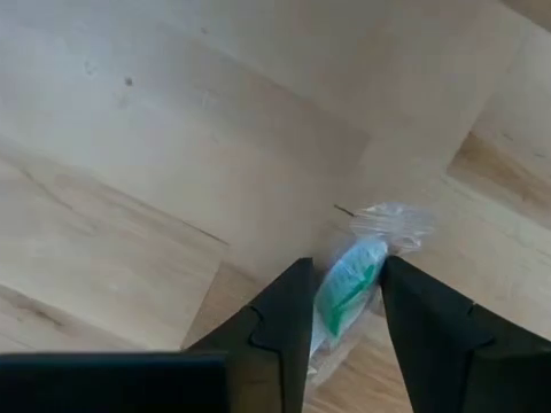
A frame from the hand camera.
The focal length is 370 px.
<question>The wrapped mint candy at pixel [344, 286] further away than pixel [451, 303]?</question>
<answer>yep</answer>
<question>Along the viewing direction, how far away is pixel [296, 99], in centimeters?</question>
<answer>about 8.8 centimeters</answer>
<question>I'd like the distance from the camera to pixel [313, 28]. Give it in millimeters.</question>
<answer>about 84 millimeters</answer>
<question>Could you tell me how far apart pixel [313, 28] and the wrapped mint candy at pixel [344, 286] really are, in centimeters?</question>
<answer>about 6.4 centimeters</answer>
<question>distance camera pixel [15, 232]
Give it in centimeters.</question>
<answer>about 10.4 centimeters</answer>
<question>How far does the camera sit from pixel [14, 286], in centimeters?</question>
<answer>about 10.9 centimeters</answer>
